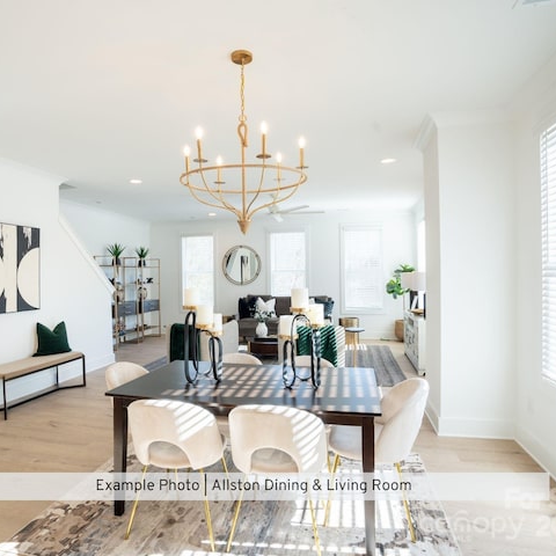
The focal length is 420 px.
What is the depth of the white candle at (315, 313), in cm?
246.9
